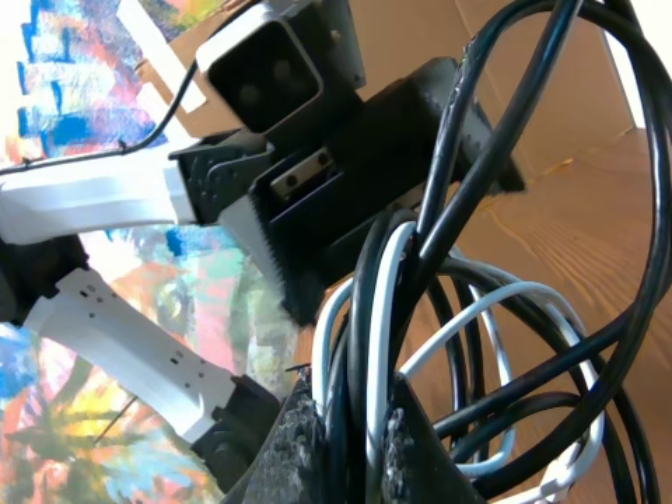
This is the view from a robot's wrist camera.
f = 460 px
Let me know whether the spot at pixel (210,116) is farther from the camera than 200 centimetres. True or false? False.
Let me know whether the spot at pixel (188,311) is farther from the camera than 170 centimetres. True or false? False.
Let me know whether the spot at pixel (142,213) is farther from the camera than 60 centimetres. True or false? False.
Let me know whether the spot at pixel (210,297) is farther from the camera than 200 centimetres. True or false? False.
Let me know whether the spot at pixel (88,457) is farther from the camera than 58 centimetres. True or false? True.
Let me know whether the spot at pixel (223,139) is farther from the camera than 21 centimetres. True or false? True.
